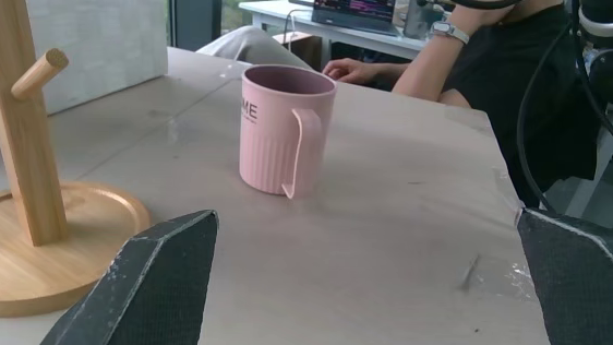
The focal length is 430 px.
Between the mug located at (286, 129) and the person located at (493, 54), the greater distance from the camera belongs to the person.
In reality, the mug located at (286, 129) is 72 millimeters wide.
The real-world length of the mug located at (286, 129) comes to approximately 112 millimeters.
